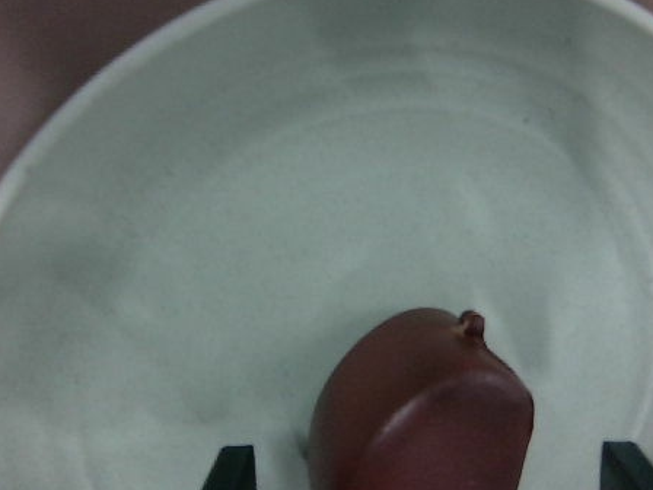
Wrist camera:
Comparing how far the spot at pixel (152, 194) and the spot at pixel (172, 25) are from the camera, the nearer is the spot at pixel (172, 25).
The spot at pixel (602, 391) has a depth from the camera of 182 millimeters.
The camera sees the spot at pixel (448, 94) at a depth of 148 millimeters.
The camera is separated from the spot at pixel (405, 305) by 164 millimeters.
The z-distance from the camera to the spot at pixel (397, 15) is 130 millimeters.
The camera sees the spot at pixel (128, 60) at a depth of 114 millimeters.
